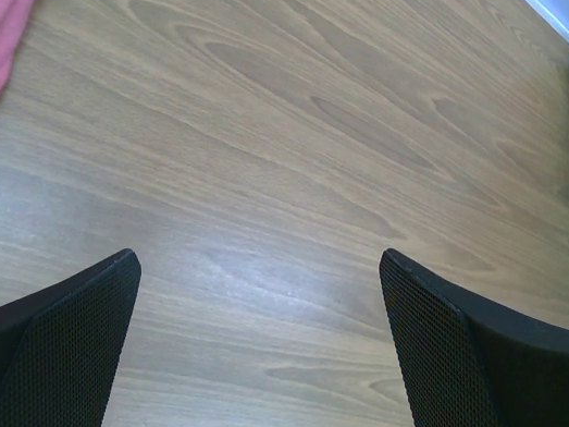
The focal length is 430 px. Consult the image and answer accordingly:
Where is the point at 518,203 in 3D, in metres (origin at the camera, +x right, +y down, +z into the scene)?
(0.270, -0.012, 0.495)

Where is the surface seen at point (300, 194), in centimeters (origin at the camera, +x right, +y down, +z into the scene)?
(1.3, -1.5, 33.4)

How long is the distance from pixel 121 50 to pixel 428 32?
324mm

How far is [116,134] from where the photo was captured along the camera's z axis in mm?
265

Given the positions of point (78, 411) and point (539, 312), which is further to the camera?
point (539, 312)

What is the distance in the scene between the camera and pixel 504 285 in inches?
18.08

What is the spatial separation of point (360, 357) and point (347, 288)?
0.056 m

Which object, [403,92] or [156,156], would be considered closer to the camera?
[156,156]

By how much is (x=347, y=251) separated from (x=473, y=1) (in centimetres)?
36.5

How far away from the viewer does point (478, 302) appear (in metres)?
0.098

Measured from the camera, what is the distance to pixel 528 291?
1.579 ft

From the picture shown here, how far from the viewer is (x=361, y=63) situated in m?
0.389

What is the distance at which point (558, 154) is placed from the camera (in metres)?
0.562

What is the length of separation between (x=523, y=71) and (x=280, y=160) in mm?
402

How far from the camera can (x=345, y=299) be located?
1.127 ft

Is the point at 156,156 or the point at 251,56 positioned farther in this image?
the point at 251,56

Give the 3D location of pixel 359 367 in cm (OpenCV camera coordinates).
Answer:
(6.0, 12.3, 34.3)

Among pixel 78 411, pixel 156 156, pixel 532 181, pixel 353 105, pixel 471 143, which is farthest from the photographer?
pixel 532 181

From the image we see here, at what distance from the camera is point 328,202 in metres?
0.347

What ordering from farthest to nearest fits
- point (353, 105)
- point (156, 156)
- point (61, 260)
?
point (353, 105) > point (156, 156) > point (61, 260)

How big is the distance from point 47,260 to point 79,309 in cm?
15.4

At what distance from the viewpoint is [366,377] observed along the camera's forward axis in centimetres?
34.5

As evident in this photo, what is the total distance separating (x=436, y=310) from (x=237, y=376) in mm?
217
